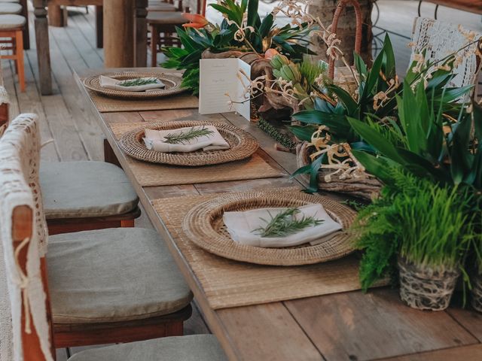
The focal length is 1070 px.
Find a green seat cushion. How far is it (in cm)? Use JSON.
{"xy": [113, 276], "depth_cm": 242.9}
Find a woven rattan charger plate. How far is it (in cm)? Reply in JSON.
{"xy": [226, 247], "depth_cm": 209.3}
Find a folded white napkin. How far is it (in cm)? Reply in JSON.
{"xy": [254, 222], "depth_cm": 221.8}
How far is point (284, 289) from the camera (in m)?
2.002
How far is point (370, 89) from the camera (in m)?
2.386
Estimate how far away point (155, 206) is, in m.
2.335
